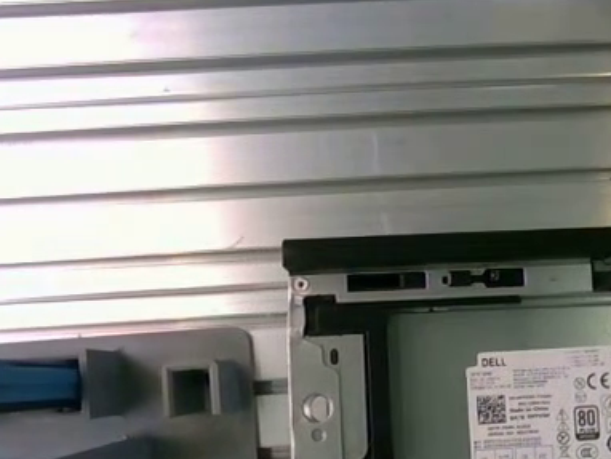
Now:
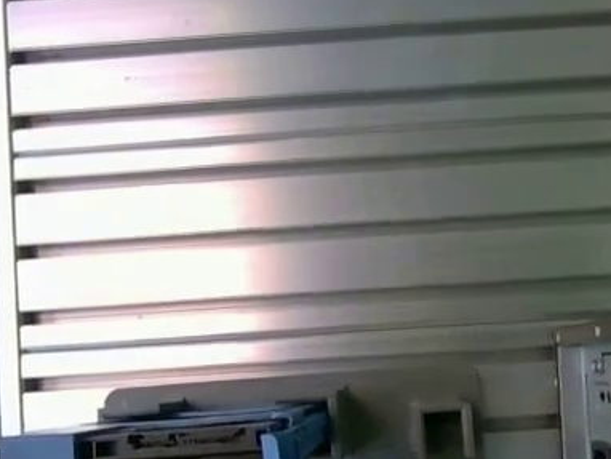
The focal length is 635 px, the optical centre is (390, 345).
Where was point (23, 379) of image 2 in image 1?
out of view
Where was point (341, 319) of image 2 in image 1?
[119, 283]
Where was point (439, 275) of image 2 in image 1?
[215, 241]
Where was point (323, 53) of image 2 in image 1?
[106, 23]
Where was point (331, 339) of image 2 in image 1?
[109, 303]
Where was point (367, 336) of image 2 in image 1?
[144, 300]
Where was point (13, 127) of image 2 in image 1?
out of view
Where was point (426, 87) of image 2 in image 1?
[206, 57]
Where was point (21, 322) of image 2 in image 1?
out of view
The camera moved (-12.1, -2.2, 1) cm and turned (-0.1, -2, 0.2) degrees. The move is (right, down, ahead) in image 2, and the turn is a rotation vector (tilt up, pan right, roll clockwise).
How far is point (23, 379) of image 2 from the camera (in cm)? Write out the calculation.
Same point in image 1: out of view, so can't triangulate
Estimated depth: about 37.7 cm
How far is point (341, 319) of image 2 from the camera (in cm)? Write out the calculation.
Same point in image 1: (119, 283)
Lens distortion: small
Corrected for the turn = (119, 283) rotated by (0.1, 2, -0.2) degrees = (145, 284)
Parallax in x = 145 - 341 = -196 px
Pixels from centre = 145 - 390 = -245 px
Depth = (focal length * move right - pixels from centre * move ahead) / parallax = (635 * (-12.1) - (-245) * 1) / (-196) = (-7683.5 - (-245)) / (-196) = -7438.5 / (-196) = 38.0 cm
